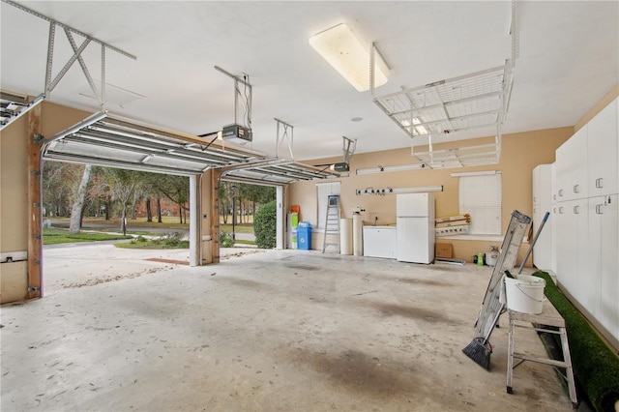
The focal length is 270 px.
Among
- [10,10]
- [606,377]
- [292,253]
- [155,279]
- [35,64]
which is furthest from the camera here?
[292,253]

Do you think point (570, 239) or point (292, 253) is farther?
point (292, 253)

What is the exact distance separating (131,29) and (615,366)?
461 cm

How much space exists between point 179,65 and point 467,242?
7.07 metres

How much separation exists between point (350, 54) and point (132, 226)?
967 inches

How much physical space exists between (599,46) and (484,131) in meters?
3.43

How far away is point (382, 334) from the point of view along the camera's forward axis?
3006mm

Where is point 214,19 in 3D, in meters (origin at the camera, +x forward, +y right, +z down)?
(2.43, -0.84, -1.65)

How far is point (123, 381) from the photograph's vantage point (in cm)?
219

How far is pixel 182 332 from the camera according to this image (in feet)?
10.1

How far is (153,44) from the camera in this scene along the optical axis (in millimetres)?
2809

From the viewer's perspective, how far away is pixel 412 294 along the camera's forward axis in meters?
4.40

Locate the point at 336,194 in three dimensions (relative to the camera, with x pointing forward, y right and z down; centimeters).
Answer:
(902, 87, -37)

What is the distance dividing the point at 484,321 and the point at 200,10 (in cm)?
384

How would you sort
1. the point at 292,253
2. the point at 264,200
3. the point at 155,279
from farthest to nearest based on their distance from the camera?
the point at 264,200 → the point at 292,253 → the point at 155,279

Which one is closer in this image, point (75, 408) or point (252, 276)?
point (75, 408)

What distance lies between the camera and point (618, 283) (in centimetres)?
215

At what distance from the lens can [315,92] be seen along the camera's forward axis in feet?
13.0

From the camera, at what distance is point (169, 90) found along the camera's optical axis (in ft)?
12.8

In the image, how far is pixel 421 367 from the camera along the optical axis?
236 centimetres

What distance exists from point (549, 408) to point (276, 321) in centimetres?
254

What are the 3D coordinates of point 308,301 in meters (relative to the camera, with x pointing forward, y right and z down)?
(4.11, -0.02, 1.43)
